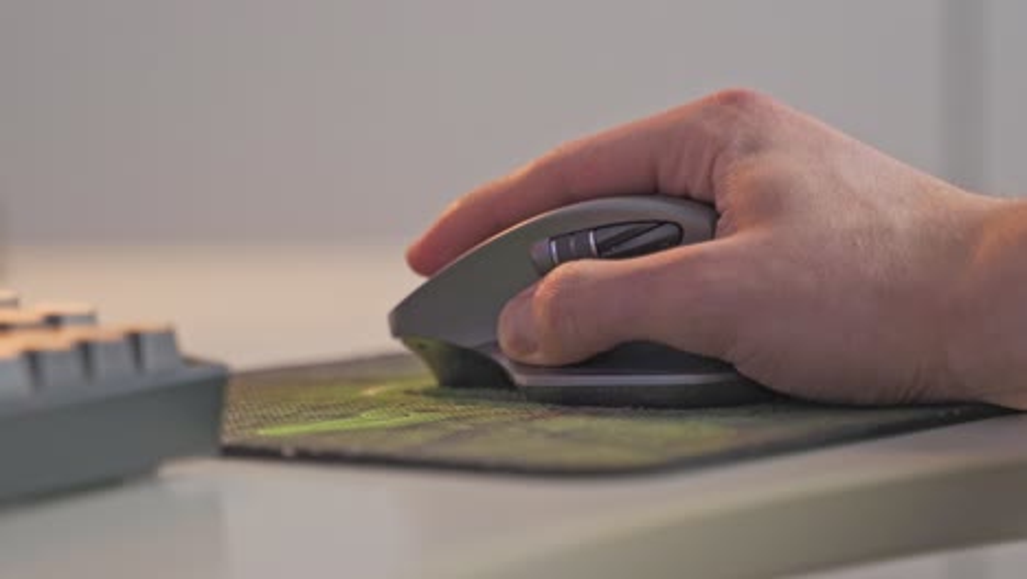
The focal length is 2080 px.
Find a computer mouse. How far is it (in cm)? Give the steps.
Pixel: (525, 262)
Opposite edges: (398, 305), (771, 393)
Span in pixels = sqrt((771 - 398)^2 + (393 - 305)^2) = 383 px
Physical span ≈ 12.2 cm
Distance from the camera = focal length * physical span / span in pixels = 2080 * 12.2 / 383 = 66.3 cm
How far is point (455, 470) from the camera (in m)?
0.51
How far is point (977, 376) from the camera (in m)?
0.62
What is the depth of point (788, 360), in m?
0.62
